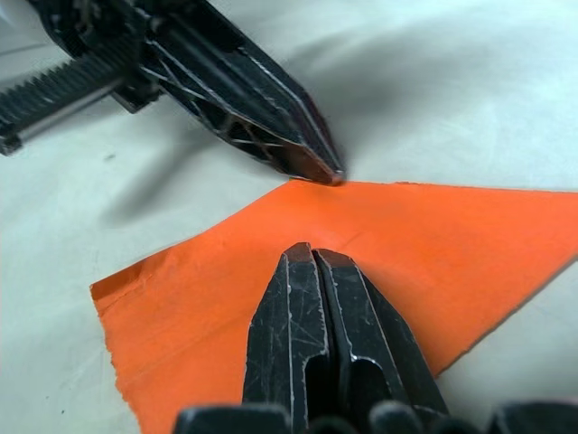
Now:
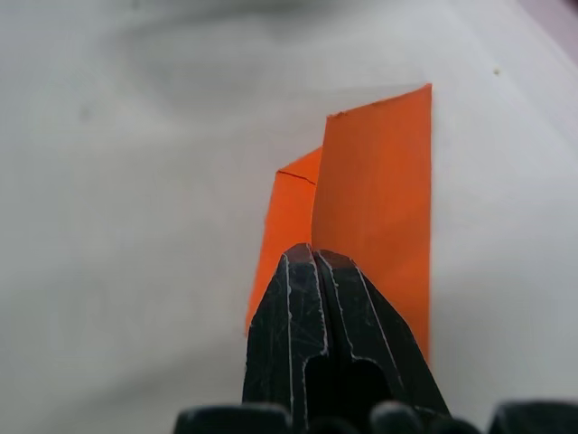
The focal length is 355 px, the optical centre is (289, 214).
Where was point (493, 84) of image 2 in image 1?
out of view
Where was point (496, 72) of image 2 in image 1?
out of view
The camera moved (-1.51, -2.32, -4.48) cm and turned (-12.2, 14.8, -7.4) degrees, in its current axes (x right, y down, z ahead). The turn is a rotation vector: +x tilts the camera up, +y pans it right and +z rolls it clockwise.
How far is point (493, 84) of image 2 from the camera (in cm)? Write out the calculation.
Match in image 1: out of view, so can't triangulate
Depth ≈ 17.2 cm
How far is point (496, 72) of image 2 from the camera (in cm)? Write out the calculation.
Match in image 1: out of view, so can't triangulate
Depth ≈ 17.6 cm
